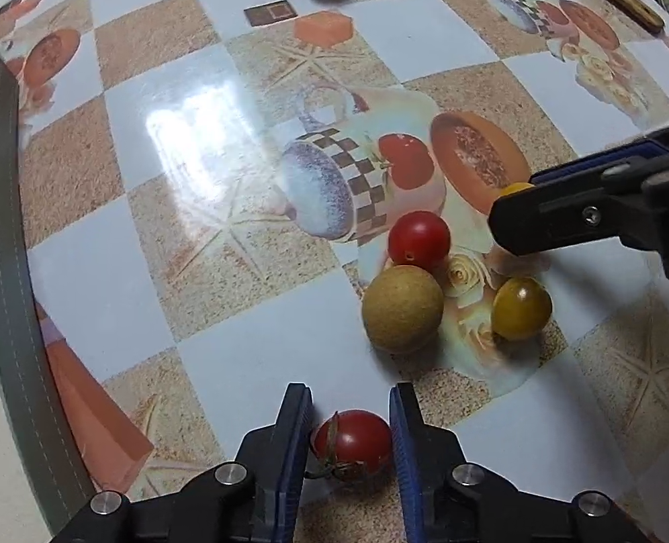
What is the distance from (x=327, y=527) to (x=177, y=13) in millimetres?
255

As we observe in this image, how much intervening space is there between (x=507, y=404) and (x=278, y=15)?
8.32 inches

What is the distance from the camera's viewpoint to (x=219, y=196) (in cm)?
15.1

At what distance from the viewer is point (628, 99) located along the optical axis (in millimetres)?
186

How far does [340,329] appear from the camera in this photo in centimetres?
13.7

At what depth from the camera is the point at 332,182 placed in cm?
15.5

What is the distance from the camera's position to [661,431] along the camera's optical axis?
0.125 m

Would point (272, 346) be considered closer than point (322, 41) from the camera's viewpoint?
Yes

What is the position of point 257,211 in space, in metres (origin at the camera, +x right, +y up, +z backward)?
(-0.028, 0.022, -0.150)

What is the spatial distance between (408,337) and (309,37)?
0.502 ft

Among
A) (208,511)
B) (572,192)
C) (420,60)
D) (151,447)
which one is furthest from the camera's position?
(420,60)

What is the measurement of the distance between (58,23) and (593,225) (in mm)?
307

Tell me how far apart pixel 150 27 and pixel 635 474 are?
0.319m

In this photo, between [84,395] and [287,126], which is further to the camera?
[287,126]

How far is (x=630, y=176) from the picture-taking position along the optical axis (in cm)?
7.0

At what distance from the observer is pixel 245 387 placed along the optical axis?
0.129m

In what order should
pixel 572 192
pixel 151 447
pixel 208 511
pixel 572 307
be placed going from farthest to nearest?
1. pixel 572 307
2. pixel 151 447
3. pixel 572 192
4. pixel 208 511

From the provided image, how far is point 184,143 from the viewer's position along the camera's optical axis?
15.8 cm

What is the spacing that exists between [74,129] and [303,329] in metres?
0.145

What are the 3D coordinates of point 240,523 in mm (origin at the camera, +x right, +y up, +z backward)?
(-18, -47, -66)

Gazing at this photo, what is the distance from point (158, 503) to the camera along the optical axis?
69mm

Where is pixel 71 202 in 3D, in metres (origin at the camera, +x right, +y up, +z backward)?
(-0.112, 0.030, -0.149)

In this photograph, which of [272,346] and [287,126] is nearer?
[272,346]
